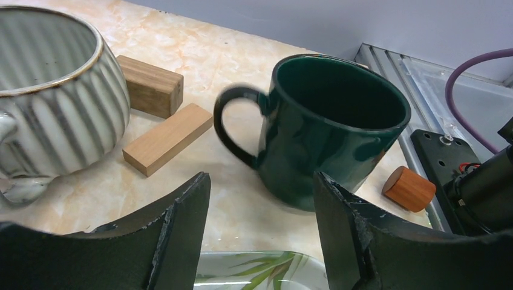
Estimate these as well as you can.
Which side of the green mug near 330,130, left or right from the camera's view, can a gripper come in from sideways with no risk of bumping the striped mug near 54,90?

Right.

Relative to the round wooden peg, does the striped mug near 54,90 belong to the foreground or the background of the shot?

The foreground.

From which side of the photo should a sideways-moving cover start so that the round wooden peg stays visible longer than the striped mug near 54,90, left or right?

Left.

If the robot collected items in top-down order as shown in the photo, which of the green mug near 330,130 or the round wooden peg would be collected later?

The round wooden peg.

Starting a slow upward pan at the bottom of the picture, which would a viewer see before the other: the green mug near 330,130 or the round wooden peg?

The round wooden peg.

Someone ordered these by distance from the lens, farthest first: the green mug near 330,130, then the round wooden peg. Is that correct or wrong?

Wrong.

